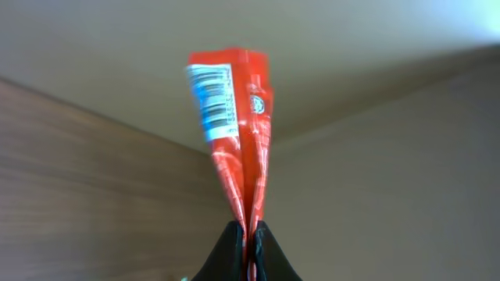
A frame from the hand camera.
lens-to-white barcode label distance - 10 cm
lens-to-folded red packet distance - 9 cm
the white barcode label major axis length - 3 cm
